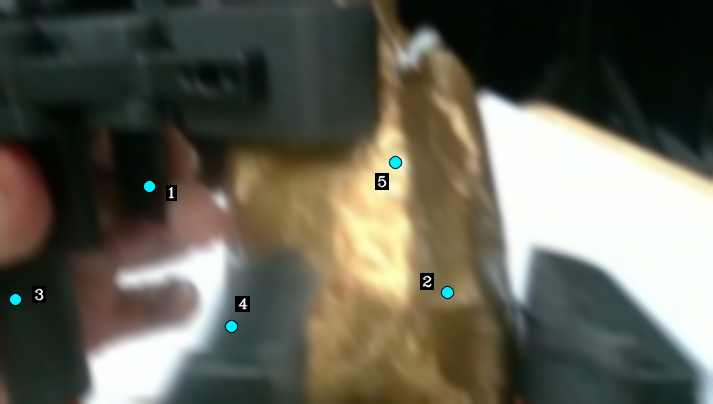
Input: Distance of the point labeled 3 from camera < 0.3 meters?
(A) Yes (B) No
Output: A
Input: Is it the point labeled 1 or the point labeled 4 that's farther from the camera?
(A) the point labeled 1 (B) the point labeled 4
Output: A
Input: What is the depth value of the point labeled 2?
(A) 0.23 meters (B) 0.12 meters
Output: B
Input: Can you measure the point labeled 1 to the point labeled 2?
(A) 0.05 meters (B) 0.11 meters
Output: B
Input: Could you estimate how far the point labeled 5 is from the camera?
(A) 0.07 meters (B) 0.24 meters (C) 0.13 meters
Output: C
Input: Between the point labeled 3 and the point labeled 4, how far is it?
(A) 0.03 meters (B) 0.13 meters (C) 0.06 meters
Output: B
